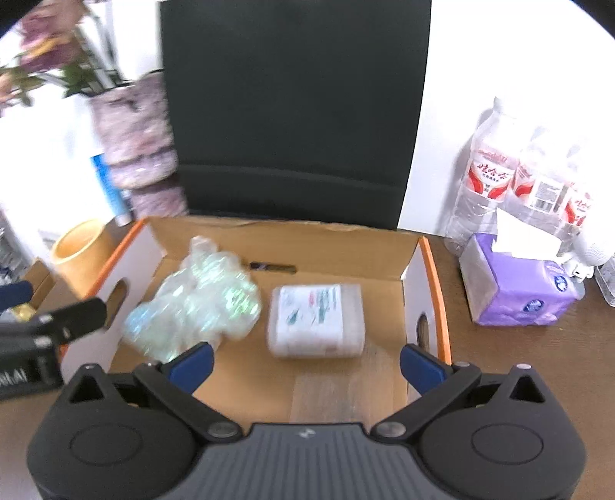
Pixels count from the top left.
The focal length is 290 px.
If I'm looking through this camera, how far away is the crumpled iridescent plastic bag @ (196, 304)? Say it as you would aloud.
=> twenty-six centimetres
Now find how far the surface at (455, 94) is from the open cardboard box @ (427, 277). Say it as you would aloud.
=> twenty-three centimetres
What distance separates the crumpled iridescent plastic bag @ (196, 304) from the purple tissue box @ (519, 285)? Say it as you would aloud.
=> thirty-three centimetres
Which of the surface at (268, 434) and the white wipes pack @ (317, 321) is at the front, depth-wise?
=> the surface at (268, 434)
